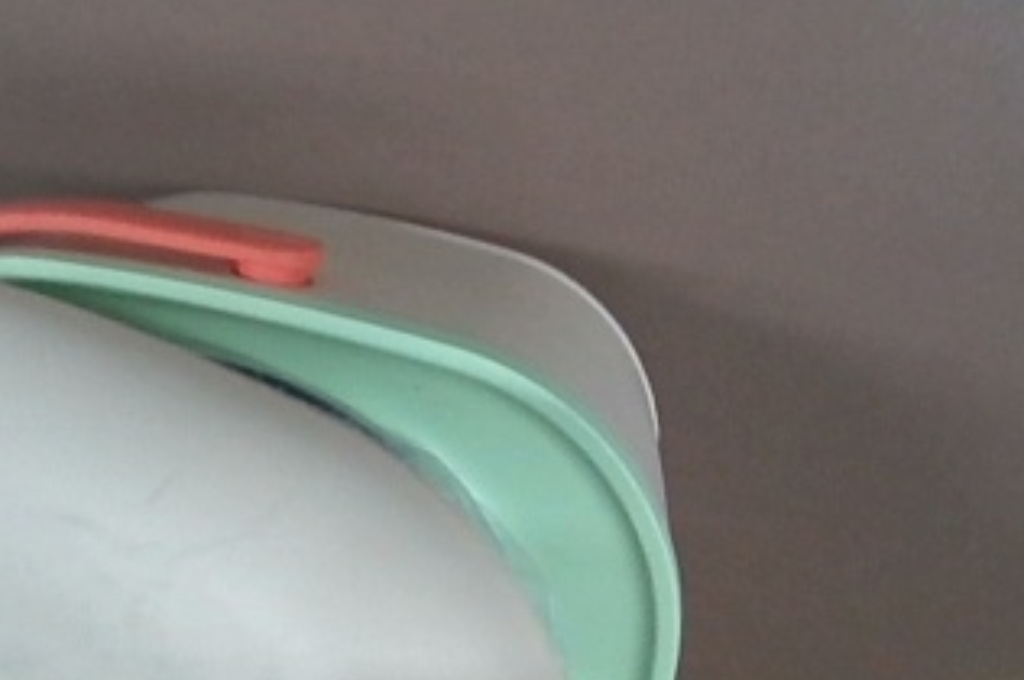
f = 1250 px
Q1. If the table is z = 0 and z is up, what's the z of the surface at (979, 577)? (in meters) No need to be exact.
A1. Around 0.00 m

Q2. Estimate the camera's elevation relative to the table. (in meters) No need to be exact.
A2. Around 0.38 m

